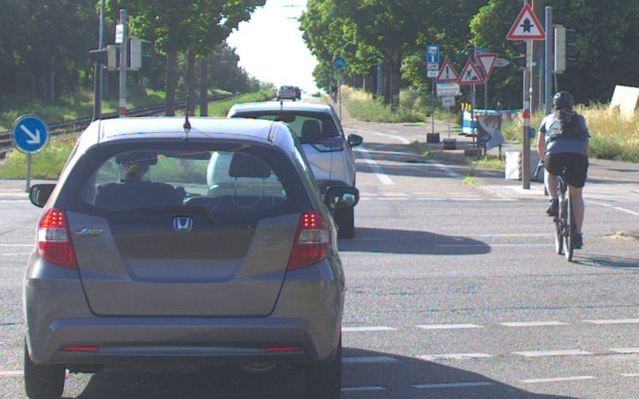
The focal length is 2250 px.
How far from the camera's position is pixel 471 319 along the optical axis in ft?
57.0

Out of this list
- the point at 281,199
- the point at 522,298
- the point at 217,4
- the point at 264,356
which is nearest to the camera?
the point at 264,356

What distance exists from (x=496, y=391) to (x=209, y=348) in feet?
8.83

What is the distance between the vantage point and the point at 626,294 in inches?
787

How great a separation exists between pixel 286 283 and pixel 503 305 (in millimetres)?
7762

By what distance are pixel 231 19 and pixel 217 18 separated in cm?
770

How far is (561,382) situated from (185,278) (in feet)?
10.8

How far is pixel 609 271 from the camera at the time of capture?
72.8ft

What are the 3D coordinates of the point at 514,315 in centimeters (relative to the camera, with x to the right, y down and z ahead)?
(154, 91, 1779)

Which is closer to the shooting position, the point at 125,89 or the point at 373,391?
the point at 373,391

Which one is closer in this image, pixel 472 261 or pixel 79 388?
pixel 79 388

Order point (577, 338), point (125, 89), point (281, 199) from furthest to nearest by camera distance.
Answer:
point (125, 89) > point (577, 338) > point (281, 199)

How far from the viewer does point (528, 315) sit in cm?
1776

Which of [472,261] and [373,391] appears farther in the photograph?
[472,261]

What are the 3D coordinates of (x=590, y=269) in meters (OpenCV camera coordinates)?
(2.70, 0.70, 22.45)

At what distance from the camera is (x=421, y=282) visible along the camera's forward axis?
68.2 feet

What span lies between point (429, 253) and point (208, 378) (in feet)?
44.5

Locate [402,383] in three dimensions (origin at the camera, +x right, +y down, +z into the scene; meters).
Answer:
(0.49, 1.09, 13.46)

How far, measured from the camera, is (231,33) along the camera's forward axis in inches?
2963

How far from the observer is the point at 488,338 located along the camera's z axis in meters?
16.0

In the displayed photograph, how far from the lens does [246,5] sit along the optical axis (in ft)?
246

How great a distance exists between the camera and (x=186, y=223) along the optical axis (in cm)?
1103

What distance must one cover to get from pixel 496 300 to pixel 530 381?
5411 millimetres
